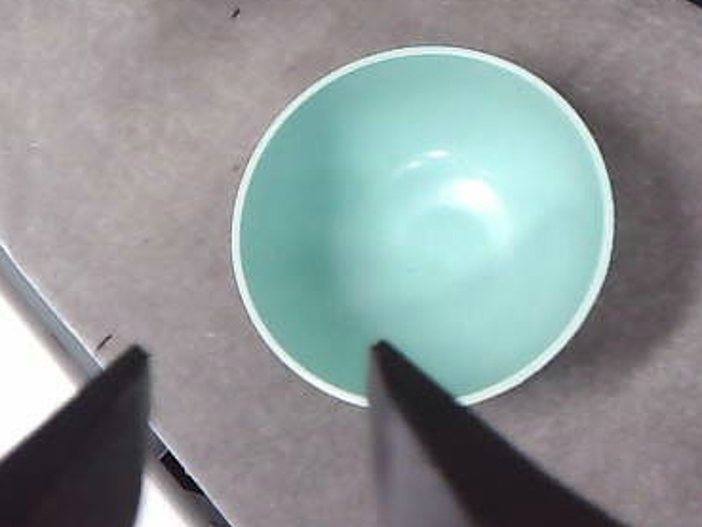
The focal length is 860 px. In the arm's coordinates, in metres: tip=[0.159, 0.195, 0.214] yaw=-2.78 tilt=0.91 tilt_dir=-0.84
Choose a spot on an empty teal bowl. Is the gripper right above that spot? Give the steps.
Empty teal bowl: at (425, 219)
Going straight down, the gripper lands at: (498, 496)
Gap right in the picture ≈ -0.015 m
Gap up in the picture ≈ 0.096 m
Picture right, in the arm's axes = (cos(yaw), sin(yaw)) = (cos(-2.78), sin(-2.78)) = (-0.935, -0.354)
Picture up, in the arm's axes = (-sin(yaw), cos(yaw)) = (0.354, -0.935)
Move = gap right * picture right + gap up * picture up = -0.015 * (-0.935, -0.354) + 0.096 * (0.354, -0.935) = (0.048, -0.084) m
New position = tip + move = (0.159, 0.195) + (0.048, -0.084) = (0.207, 0.111) m
Distance to move = sqrt(0.048^2 + (-0.084)^2) = 0.097 m
Lined up (within 0.02 m)? 0.097 >= 0.02, so no
